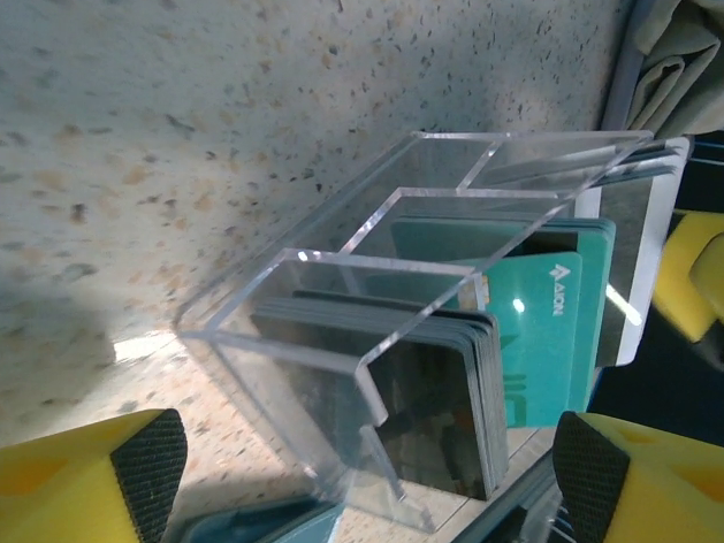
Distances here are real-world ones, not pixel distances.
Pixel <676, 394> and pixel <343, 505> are 553 millimetres apart.
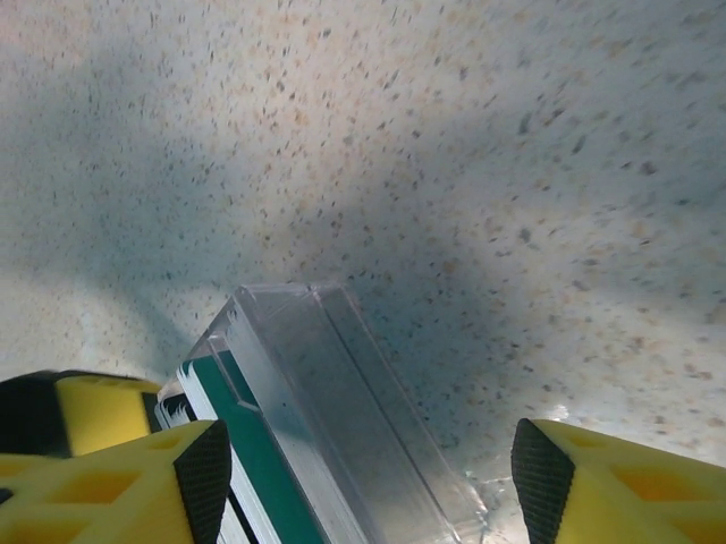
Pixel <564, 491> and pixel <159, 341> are 241 millimetres apart.
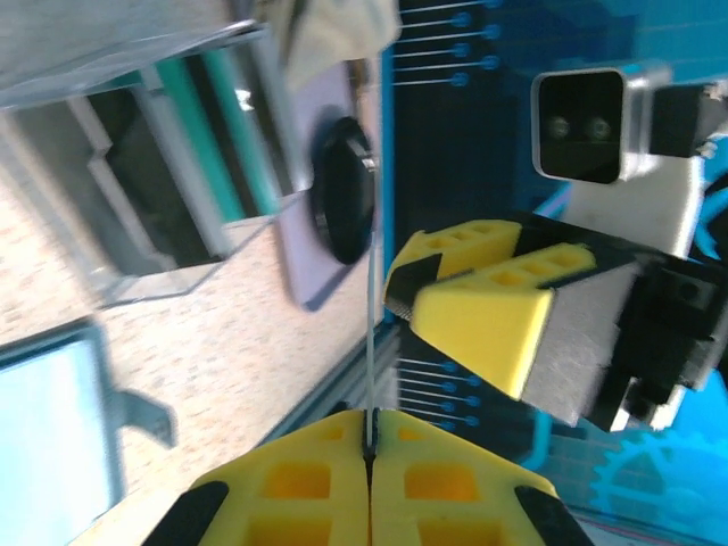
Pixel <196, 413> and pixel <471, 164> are 487 millimetres apart.
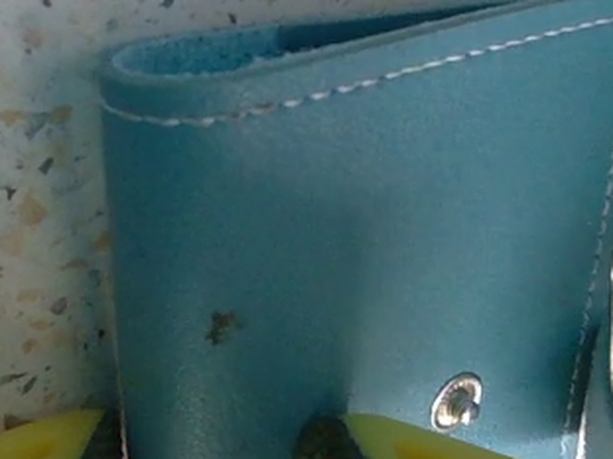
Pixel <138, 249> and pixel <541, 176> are 52 millimetres apart.
